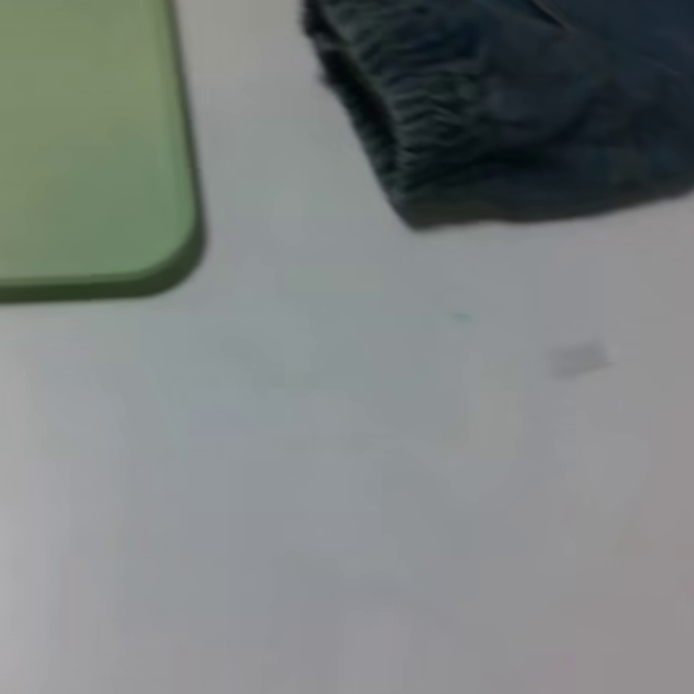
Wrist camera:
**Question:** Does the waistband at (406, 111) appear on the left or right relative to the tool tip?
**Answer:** right

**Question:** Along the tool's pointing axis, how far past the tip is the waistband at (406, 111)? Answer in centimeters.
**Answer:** 29.1 cm

